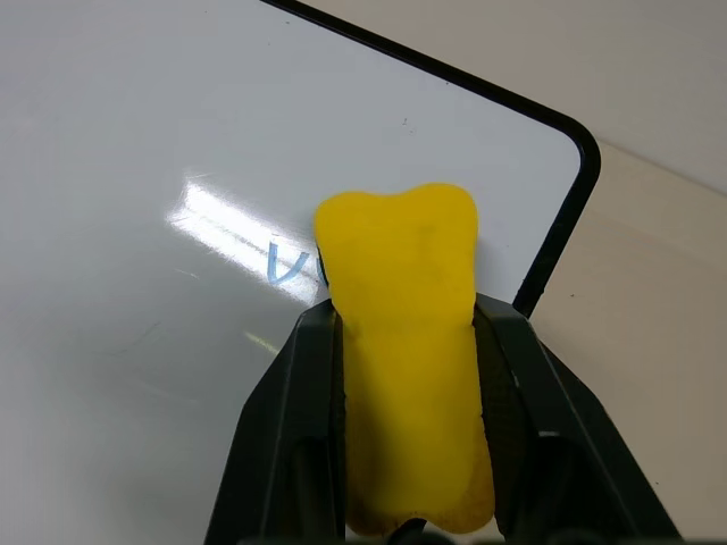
Tell me: the spot at 553,160 or the spot at 325,363, which is nearer the camera? spot at 325,363
What's the distance from my viewpoint to the spot at 533,386 in inches? Leave out the unit. 2.7
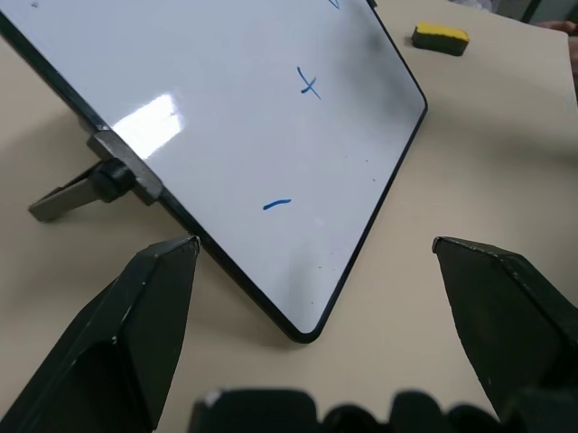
Tell me: the spot at 474,271 or the spot at 94,32, which is nearer the camera? spot at 474,271
What's the distance from my viewpoint to the spot at 103,41 in inches? Leave out the unit. 6.0
